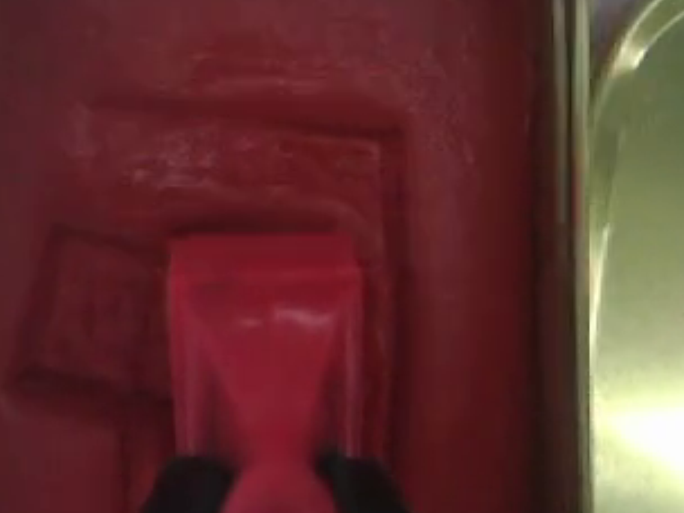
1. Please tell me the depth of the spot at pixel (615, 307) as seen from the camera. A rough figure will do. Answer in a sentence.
The spot at pixel (615, 307) appears at a camera distance of 19 cm.
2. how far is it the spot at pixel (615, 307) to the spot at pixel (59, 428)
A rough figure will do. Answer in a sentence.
The spot at pixel (59, 428) lies at a distance from the spot at pixel (615, 307) of about 10 cm.
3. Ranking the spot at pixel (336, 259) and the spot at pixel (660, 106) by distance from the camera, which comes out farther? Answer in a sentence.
Comparing the spot at pixel (336, 259) with the spot at pixel (660, 106), the object at greater depth is the spot at pixel (660, 106).
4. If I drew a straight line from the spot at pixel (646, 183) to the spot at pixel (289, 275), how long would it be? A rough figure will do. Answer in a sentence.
A straight line from the spot at pixel (646, 183) to the spot at pixel (289, 275) would be 9 cm long.
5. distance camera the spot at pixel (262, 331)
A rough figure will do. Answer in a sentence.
The distance between the camera and the spot at pixel (262, 331) comes out to 11 cm.
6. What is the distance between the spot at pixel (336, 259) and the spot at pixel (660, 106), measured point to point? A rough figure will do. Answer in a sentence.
The actual distance between the spot at pixel (336, 259) and the spot at pixel (660, 106) is close to 9 cm.
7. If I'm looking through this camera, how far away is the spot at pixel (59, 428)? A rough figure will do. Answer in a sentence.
The spot at pixel (59, 428) lies at roughly 13 cm from the camera.
